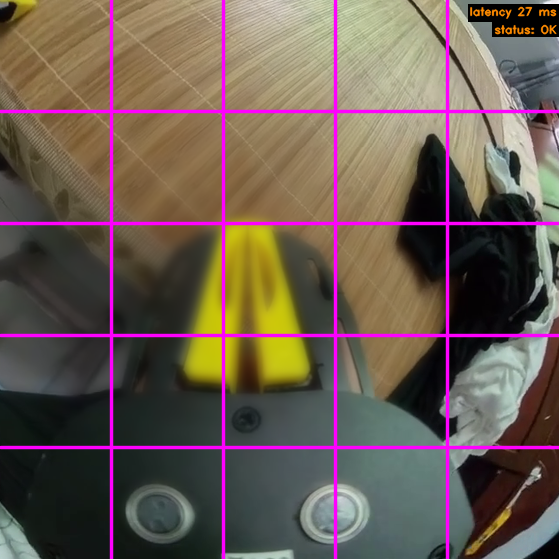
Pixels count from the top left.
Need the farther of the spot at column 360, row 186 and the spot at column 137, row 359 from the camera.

the spot at column 360, row 186

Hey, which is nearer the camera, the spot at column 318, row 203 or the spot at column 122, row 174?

the spot at column 122, row 174

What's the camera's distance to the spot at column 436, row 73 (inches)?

12.3 in

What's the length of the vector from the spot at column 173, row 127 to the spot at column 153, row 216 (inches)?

2.6 in

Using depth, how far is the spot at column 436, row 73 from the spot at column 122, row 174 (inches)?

22.6 in

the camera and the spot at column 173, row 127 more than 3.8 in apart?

yes

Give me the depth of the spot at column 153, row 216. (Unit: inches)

5.6 in

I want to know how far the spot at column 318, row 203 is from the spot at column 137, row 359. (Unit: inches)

7.3 in

